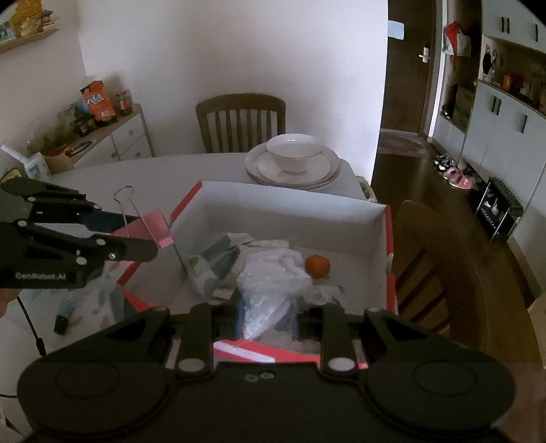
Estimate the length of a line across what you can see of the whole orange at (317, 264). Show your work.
Physical size: about 3.2 cm
Opposite edges: (317, 255), (317, 278)
Size in pixels = 278 - 255 = 23 px
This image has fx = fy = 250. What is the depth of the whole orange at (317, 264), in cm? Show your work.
Depth = focal length * physical size / size in pixels = 250 * 3.2 / 23 = 34.8 cm
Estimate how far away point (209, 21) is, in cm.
83.8
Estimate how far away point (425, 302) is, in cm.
40.9
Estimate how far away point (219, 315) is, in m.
0.098
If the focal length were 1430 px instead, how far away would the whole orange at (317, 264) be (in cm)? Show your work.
Depth = focal length * physical size / size in pixels = 1430 * 3.2 / 23 = 199.0 cm
